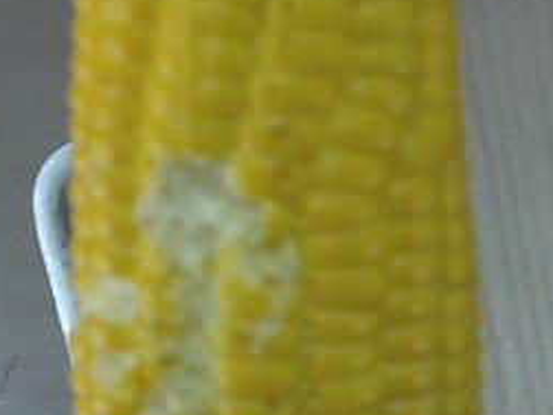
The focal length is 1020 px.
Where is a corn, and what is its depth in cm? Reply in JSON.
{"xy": [275, 341], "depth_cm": 10.5}
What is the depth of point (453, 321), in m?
0.11
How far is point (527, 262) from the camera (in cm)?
29.5
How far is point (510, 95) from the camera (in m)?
0.29
